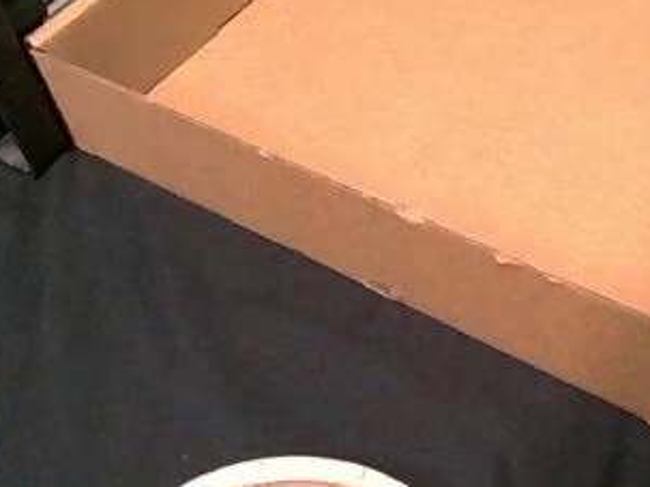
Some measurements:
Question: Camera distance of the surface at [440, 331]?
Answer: 8.5 in

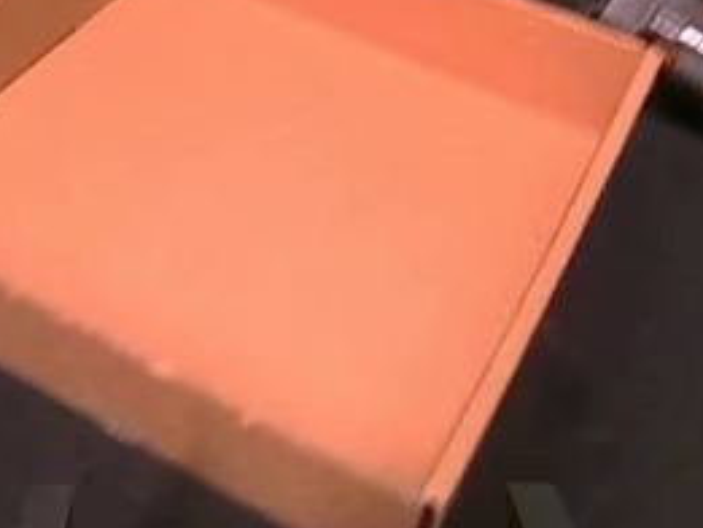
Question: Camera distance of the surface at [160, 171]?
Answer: 13.4 in

